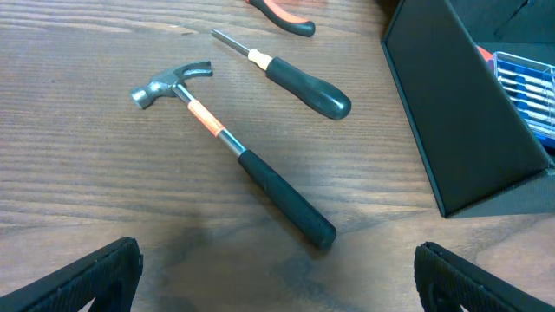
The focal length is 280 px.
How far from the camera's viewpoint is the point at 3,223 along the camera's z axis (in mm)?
170

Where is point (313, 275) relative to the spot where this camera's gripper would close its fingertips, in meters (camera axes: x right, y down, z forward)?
(0.021, 0.037, 0.073)

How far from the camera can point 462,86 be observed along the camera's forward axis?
17.1cm

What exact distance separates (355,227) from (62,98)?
240mm

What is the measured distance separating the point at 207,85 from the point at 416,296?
0.213m

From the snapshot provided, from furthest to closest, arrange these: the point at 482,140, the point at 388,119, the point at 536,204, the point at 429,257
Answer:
1. the point at 388,119
2. the point at 536,204
3. the point at 482,140
4. the point at 429,257

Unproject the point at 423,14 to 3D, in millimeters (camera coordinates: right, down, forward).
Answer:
(105, -105, 204)

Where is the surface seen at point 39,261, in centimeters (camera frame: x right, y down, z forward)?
(-13.9, 6.0, 16.1)

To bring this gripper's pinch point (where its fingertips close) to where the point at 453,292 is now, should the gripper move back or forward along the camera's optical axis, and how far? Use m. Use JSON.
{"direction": "back", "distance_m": 0.020}

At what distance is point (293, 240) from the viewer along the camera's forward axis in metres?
0.178

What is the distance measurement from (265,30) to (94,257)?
0.250 meters

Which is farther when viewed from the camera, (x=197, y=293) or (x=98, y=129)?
(x=98, y=129)

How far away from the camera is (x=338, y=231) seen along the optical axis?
0.599 feet

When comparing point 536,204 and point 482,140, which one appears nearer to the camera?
point 482,140

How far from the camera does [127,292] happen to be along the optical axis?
0.088 metres

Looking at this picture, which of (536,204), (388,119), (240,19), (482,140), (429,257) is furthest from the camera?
(240,19)

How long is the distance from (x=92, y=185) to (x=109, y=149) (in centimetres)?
2.8

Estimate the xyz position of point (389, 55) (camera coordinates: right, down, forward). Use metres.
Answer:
(0.102, -0.093, 0.259)

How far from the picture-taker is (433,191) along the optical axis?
0.202 m

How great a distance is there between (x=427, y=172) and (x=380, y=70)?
0.105 m

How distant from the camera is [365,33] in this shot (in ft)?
0.926

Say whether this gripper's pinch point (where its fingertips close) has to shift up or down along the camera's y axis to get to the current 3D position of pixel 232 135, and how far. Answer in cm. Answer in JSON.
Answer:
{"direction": "up", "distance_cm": 5.0}

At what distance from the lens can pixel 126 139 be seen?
20.3cm

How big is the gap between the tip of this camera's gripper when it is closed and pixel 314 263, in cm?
8.6

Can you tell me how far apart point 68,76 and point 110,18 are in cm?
7.7

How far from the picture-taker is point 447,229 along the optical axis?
18.9 cm

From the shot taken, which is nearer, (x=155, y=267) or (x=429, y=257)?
(x=429, y=257)
